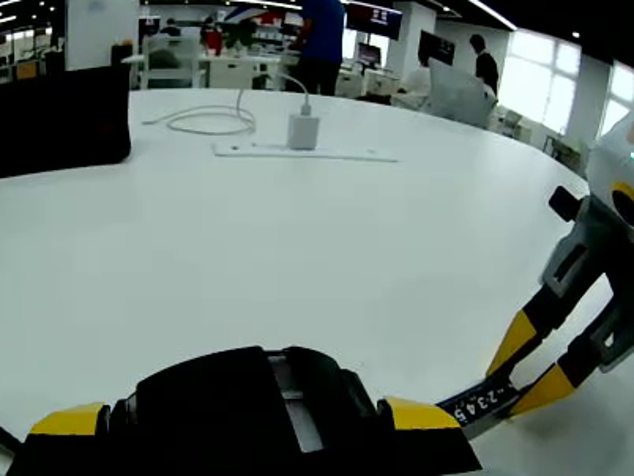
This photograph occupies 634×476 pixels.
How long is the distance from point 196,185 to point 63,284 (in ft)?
0.616

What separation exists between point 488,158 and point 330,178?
22.83 inches

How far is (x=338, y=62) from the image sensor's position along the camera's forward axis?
112.27 inches

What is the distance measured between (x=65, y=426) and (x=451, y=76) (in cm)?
172.7

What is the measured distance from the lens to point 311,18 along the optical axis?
2.583m

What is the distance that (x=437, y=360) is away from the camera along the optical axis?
0.201 meters

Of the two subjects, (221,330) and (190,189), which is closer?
(221,330)

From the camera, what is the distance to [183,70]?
246.3 cm

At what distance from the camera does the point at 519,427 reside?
0.526ft

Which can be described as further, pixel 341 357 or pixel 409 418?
pixel 341 357

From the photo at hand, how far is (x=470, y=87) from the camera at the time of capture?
1466mm

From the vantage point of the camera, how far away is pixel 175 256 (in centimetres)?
23.6

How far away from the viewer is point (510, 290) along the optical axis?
285mm

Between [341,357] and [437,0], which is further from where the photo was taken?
[437,0]

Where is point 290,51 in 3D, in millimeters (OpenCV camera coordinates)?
(-188, -1808, 2903)

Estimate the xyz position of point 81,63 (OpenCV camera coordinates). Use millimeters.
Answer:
(-3719, -2952, 3977)

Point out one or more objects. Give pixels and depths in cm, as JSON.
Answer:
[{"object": "black tape measure case", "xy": [238, 453], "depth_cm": 5.7}]

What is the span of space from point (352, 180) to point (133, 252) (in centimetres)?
28.6
